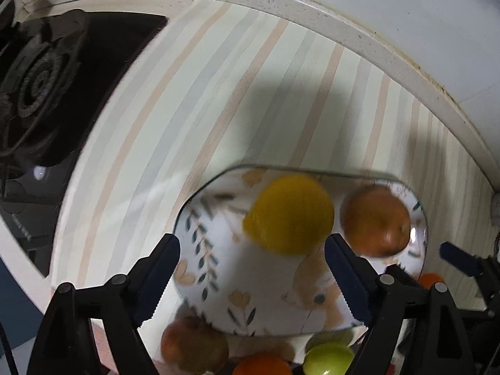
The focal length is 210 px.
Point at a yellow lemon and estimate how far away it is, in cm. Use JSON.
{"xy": [289, 215], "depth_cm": 13.5}
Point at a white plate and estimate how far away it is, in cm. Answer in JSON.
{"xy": [267, 288], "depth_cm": 18.5}
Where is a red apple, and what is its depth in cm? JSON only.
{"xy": [375, 222], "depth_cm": 14.3}
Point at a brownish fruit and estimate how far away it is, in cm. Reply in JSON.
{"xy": [194, 345], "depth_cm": 13.1}
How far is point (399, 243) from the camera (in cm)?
13.9
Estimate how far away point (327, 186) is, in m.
0.186
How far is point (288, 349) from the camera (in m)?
0.184
